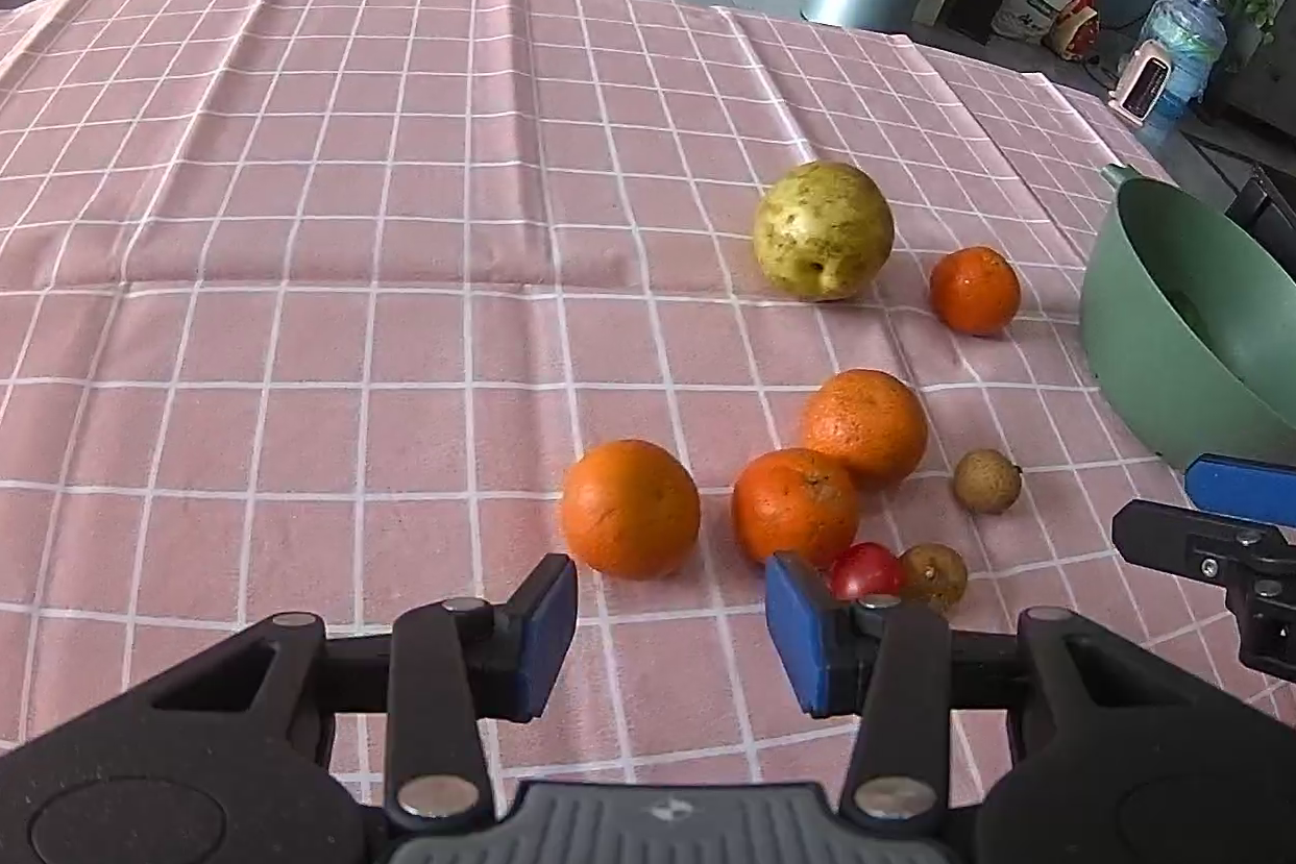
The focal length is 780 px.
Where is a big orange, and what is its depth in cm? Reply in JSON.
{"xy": [796, 500], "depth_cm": 24.6}
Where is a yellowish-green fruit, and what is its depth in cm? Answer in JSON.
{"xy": [824, 232], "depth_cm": 31.8}
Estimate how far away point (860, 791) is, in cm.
6.1
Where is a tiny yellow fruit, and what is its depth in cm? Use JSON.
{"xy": [986, 482], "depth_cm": 29.2}
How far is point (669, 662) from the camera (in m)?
0.238
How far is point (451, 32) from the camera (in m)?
0.454
